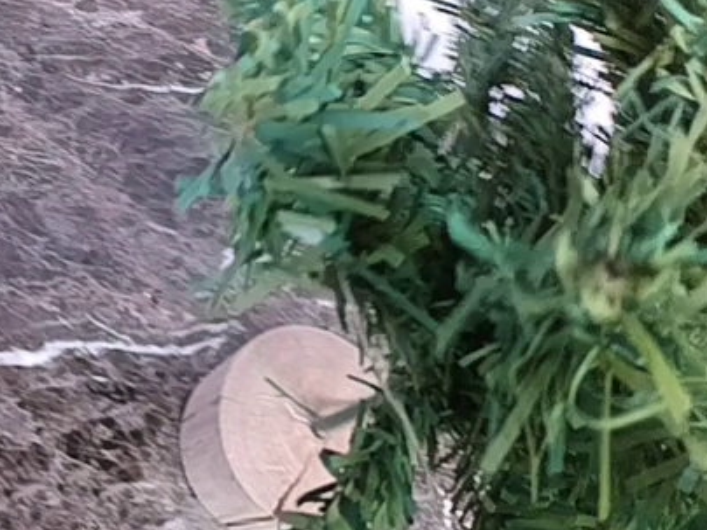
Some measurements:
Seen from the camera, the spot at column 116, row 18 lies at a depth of 14.2in.
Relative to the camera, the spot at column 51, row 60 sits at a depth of 12.4in.
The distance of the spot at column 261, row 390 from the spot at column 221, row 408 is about 0.8in.
